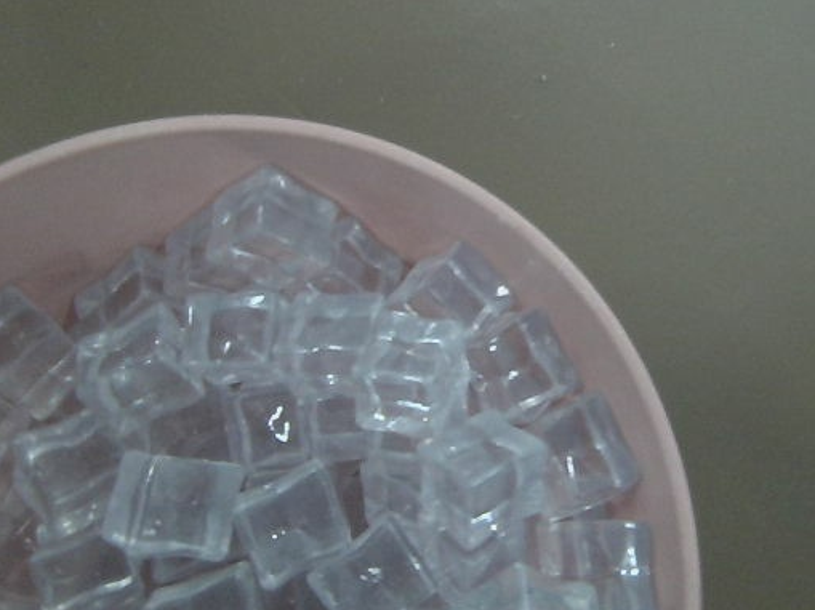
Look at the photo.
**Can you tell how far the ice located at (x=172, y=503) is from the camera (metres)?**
About 0.179 m

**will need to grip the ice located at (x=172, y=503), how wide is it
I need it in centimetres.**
About 2.8 cm

